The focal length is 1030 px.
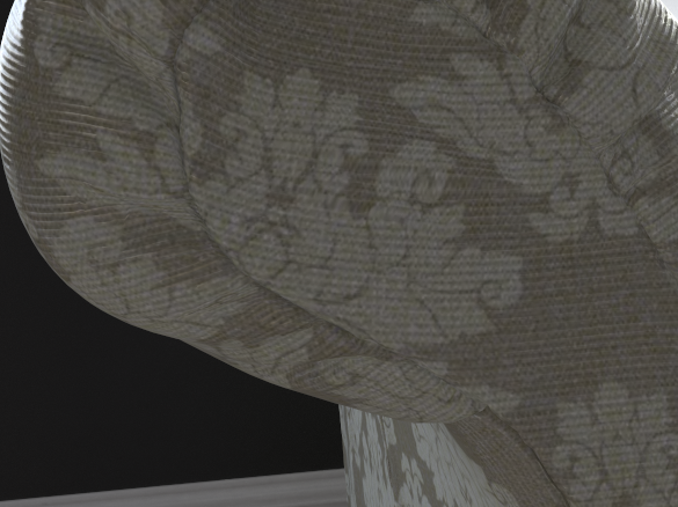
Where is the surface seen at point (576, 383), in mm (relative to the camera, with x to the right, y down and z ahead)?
(87, 48, 372)

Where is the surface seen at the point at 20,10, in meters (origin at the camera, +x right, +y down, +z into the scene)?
(-0.11, -0.08, 0.37)

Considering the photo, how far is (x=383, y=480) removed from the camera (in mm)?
691

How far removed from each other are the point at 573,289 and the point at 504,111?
0.07m

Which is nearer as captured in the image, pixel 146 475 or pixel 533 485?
pixel 533 485

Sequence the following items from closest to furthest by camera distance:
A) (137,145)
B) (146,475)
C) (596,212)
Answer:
(137,145), (596,212), (146,475)

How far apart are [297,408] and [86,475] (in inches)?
16.4

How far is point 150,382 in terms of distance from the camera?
1.98 metres

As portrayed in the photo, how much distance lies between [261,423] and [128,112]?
172 cm

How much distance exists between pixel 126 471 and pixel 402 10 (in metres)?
1.74

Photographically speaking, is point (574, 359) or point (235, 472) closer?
point (574, 359)

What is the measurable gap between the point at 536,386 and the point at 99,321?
5.51ft

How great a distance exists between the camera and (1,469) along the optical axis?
1937 mm

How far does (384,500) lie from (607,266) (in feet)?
1.21

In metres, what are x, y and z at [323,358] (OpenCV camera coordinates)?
(-0.01, 0.04, 0.37)

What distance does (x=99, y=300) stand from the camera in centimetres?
37

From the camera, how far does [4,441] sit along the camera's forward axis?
1.94 meters

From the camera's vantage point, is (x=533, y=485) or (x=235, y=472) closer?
(x=533, y=485)

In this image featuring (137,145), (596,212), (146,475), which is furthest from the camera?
(146,475)

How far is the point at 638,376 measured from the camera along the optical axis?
1.23ft

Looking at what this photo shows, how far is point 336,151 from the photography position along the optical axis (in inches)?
14.1

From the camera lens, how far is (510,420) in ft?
1.22

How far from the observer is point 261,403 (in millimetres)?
2016
